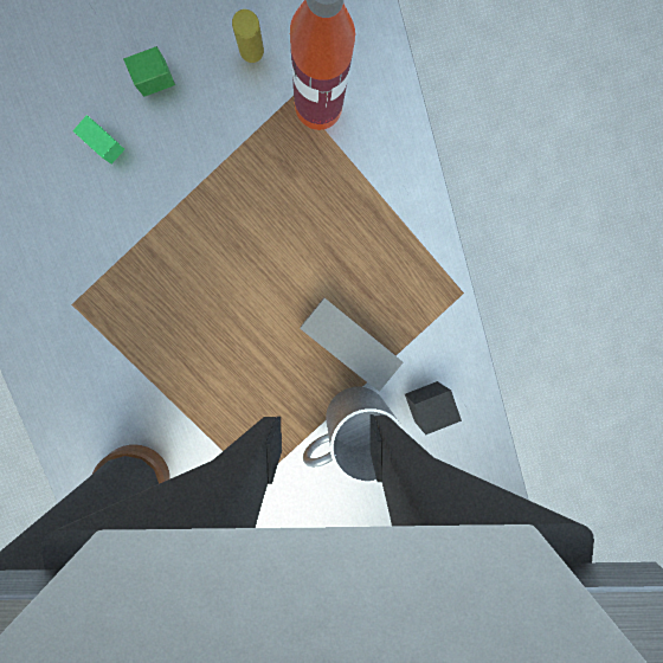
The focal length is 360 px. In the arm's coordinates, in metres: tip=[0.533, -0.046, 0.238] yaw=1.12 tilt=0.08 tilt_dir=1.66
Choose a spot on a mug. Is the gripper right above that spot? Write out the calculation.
Mug: pixel (349, 433)
Where the gripper would land: (312, 337)
Error right in the picture ≈ 0.047 m
Error up in the picture ≈ -0.129 m
Picture right, in the arm's axes = (cos(yaw), sin(yaw)) = (cos(1.12), sin(1.12)) = (0.436, 0.900)
Picture up, in the arm's axes = (-sin(yaw), cos(yaw)) = (-0.900, 0.436)
Move = error right · picture right + error up · picture up = 0.047 · (0.436, 0.900) + (-0.129) · (-0.900, 0.436) = (0.137, -0.014) m
Goal = tip + move = (0.533, -0.046) + (0.137, -0.014) = (0.670, -0.060) m
Distance to move = √(0.137² + (-0.014)²) = 0.138 m
Lined up (within 0.02 m)? 0.138 ≥ 0.02, so no
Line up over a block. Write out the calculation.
Block: pixel (351, 345)
Where the gripper would land: (312, 337)
Error right in the picture ≈ 0.046 m
Error up in the picture ≈ -0.007 m
Picture right, in the arm's axes = (cos(yaw), sin(yaw)) = (cos(1.12), sin(1.12)) = (0.436, 0.900)
Picture up, in the arm's axes = (-sin(yaw), cos(yaw)) = (-0.900, 0.436)
Move = error right · picture right + error up · picture up = 0.046 · (0.436, 0.900) + (-0.007) · (-0.900, 0.436) = (0.026, 0.038) m
Goal = tip + move = (0.533, -0.046) + (0.026, 0.038) = (0.559, -0.008) m
Distance to move = √(0.026² + 0.038²) = 0.046 m
Already lined up (within 0.02 m)? 0.046 ≥ 0.02, so no
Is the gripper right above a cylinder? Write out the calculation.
Cylinder: pixel (248, 36)
Where the gripper would land: (312, 337)
Error right in the picture ≈ -0.065 m
Error up in the picture ≈ 0.331 m
Picture right, in the arm's axes = (cos(yaw), sin(yaw)) = (cos(1.12), sin(1.12)) = (0.436, 0.900)
Picture up, in the arm's axes = (-sin(yaw), cos(yaw)) = (-0.900, 0.436)
Move = error right · picture right + error up · picture up = -0.065 · (0.436, 0.900) + 0.331 · (-0.900, 0.436) = (-0.326, 0.086) m
Goal = tip + move = (0.533, -0.046) + (-0.326, 0.086) = (0.207, 0.040) m
Distance to move = √((-0.326)² + 0.086²) = 0.337 m
Lined up (within 0.02 m)? 0.337 ≥ 0.02, so no
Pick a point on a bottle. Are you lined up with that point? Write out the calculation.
Bottle: pixel (321, 60)
Where the gripper would land: (312, 337)
Error right in the picture ≈ 0.010 m
Error up in the picture ≈ 0.258 m
Picture right, in the arm's axes = (cos(yaw), sin(yaw)) = (cos(1.12), sin(1.12)) = (0.436, 0.900)
Picture up, in the arm's axes = (-sin(yaw), cos(yaw)) = (-0.900, 0.436)
Move = error right · picture right + error up · picture up = 0.010 · (0.436, 0.900) + 0.258 · (-0.900, 0.436) = (-0.228, 0.121) m
Goal = tip + move = (0.533, -0.046) + (-0.228, 0.121) = (0.305, 0.075) m
Distance to move = √((-0.228)² + 0.121²) = 0.258 m
Lined up (within 0.02 m)? 0.258 ≥ 0.02, so no
